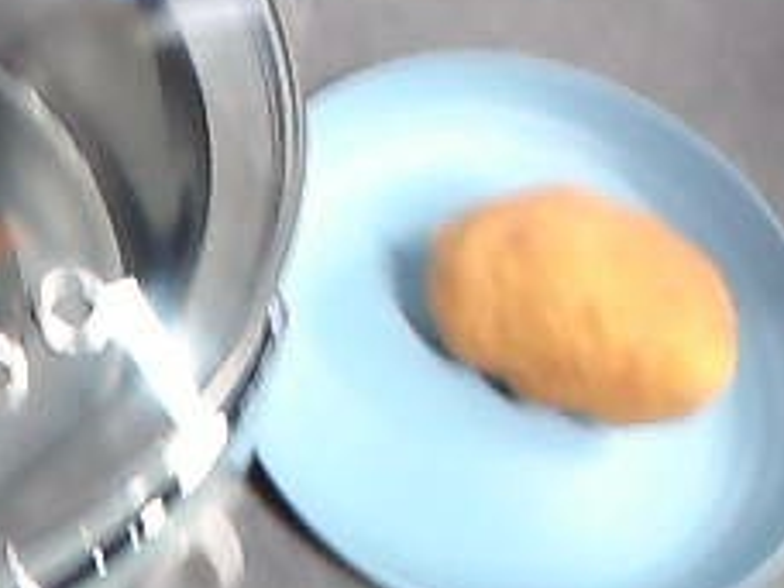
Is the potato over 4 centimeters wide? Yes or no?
yes
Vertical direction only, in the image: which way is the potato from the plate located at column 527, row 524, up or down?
up
